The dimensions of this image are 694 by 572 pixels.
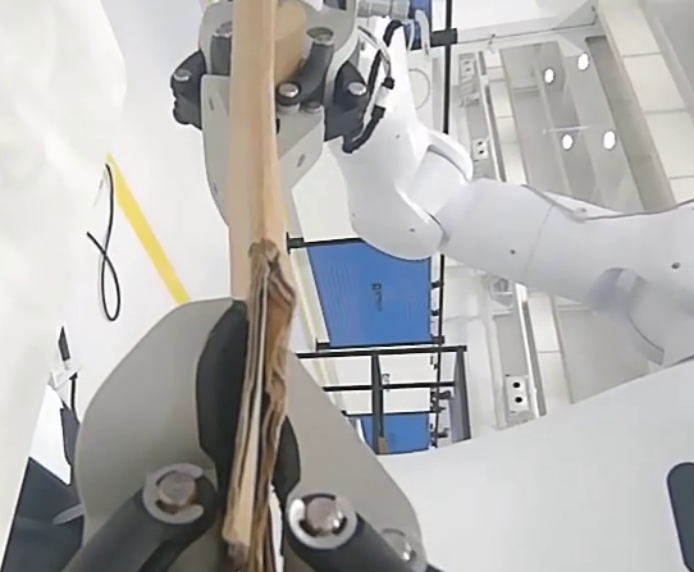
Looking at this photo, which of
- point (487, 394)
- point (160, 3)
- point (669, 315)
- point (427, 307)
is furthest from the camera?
point (487, 394)

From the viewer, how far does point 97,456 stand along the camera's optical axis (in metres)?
0.095

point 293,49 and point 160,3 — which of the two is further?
point 160,3

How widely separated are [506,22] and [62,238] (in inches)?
251.04

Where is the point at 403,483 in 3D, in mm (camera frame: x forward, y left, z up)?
(502, -47, -162)

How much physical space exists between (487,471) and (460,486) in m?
0.023

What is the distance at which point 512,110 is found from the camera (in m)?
6.334

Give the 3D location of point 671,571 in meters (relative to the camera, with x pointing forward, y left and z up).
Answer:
(0.375, -0.196, -0.171)

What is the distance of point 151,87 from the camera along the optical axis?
7.515 ft

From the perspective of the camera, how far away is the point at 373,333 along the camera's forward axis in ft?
14.730

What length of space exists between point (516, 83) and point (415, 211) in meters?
6.318

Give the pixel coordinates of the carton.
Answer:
[258,182]

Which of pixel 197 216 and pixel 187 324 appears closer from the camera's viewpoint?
pixel 187 324

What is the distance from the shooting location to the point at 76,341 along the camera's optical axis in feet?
5.145

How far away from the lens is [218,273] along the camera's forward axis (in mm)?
2917

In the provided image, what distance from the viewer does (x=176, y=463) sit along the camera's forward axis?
8.7 centimetres

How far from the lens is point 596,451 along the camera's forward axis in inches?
17.51

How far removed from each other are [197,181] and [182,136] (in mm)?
224
